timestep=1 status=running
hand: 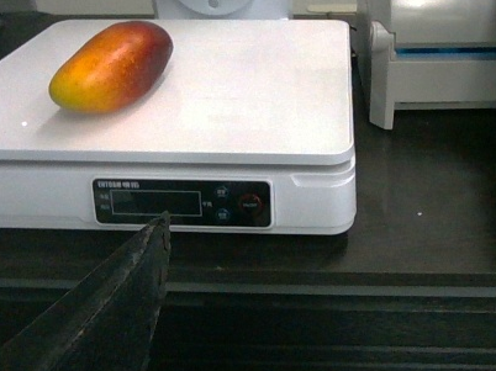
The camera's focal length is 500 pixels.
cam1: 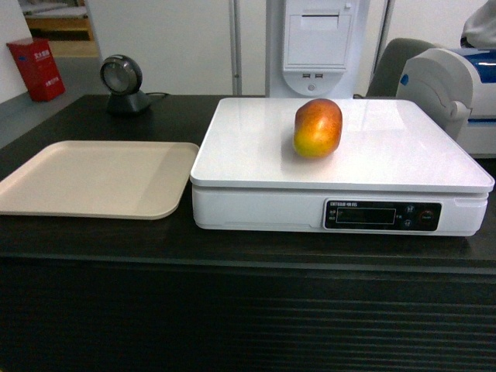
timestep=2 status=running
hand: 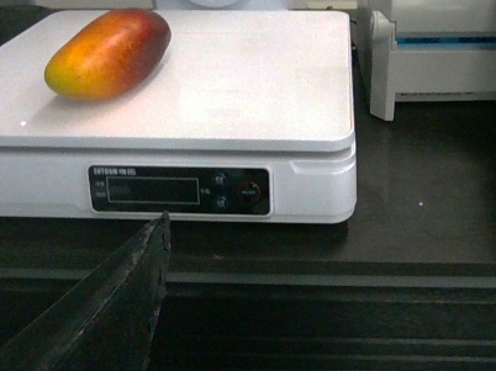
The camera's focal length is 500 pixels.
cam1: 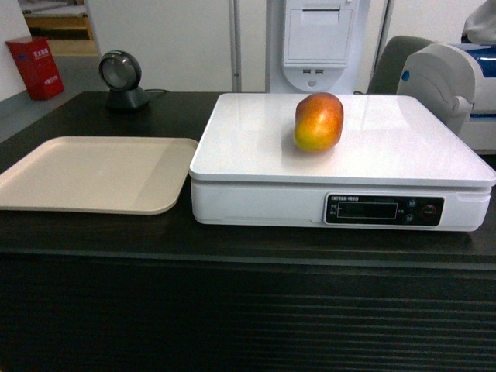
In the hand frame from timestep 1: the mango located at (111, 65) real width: 0.059 m
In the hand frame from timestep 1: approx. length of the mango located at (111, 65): 0.102 m
